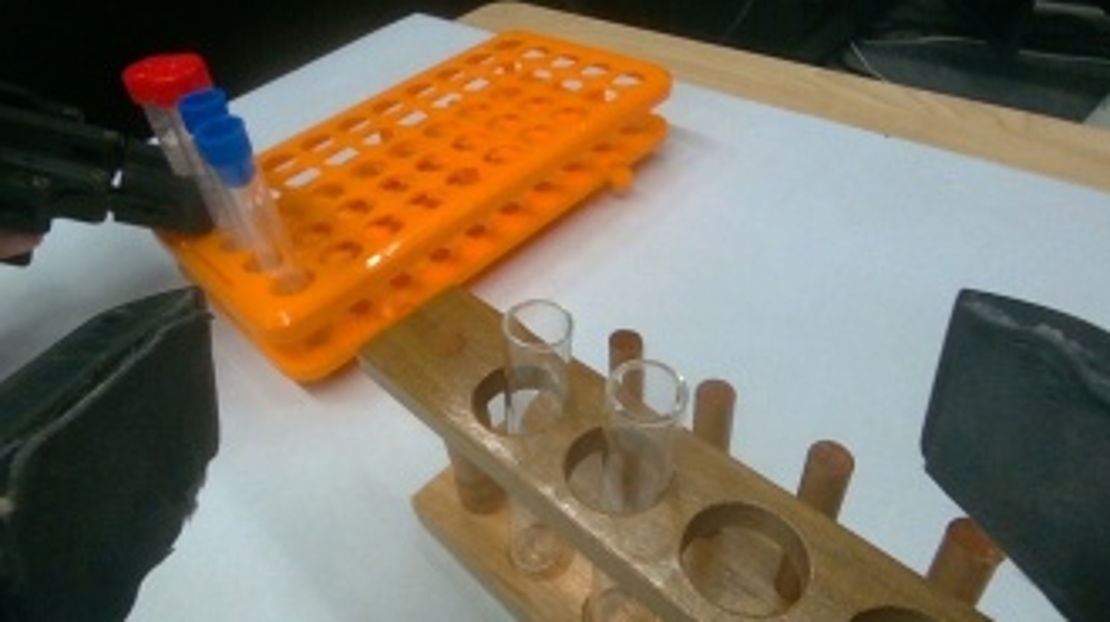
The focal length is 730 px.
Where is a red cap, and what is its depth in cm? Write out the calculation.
Pixel: (166, 79)
Edges: (130, 92), (204, 67)
Span in pixels = √((204 - 130)² + (92 - 67)²) = 78 px
True span ≈ 2.9 cm
Depth = focal length · true span / span in pixels = 730 · 2.9 / 78 = 27.1 cm
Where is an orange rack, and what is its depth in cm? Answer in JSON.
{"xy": [432, 176], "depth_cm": 32.8}
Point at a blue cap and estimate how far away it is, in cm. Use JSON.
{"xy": [223, 146], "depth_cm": 23.0}
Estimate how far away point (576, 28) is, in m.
0.60
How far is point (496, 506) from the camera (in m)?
0.23
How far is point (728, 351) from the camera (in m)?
0.29
